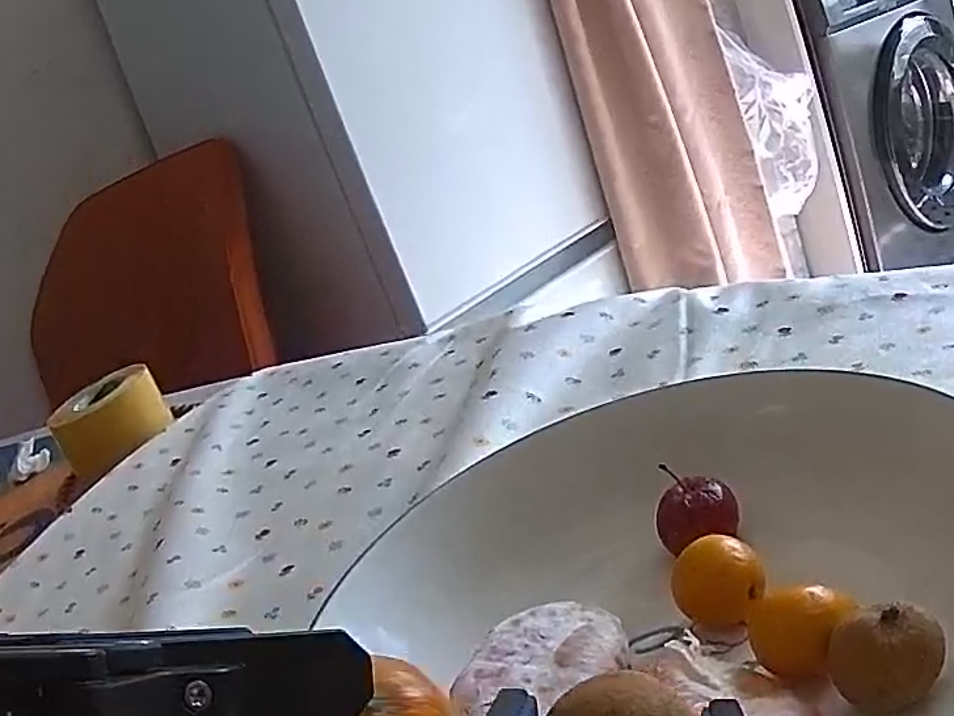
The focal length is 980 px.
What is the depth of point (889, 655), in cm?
21.1
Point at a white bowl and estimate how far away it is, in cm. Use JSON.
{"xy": [876, 488], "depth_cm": 27.4}
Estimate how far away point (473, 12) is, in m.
1.041
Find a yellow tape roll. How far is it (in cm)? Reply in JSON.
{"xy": [119, 412], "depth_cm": 54.9}
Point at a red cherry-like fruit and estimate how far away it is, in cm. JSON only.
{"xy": [701, 506], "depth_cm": 28.7}
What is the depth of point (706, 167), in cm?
124.8
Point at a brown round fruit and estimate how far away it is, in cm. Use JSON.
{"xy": [891, 648], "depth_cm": 21.1}
